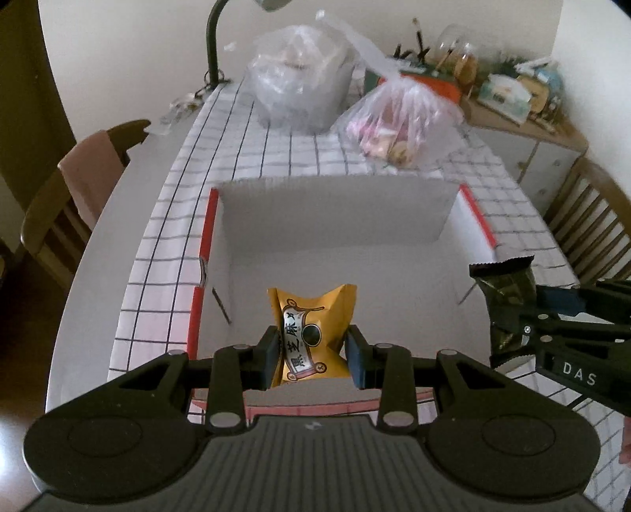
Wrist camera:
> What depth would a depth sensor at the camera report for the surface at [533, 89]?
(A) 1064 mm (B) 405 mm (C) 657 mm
(C) 657 mm
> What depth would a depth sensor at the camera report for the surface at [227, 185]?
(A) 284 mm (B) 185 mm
(A) 284 mm
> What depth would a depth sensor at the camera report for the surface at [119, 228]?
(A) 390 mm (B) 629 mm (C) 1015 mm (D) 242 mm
(A) 390 mm
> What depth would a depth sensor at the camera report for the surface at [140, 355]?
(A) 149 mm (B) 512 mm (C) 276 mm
(C) 276 mm
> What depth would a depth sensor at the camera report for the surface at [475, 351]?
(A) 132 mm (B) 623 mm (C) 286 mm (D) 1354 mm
(C) 286 mm
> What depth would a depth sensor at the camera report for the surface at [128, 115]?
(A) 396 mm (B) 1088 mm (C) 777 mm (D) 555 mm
(C) 777 mm
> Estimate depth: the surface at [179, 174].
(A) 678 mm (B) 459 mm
(B) 459 mm
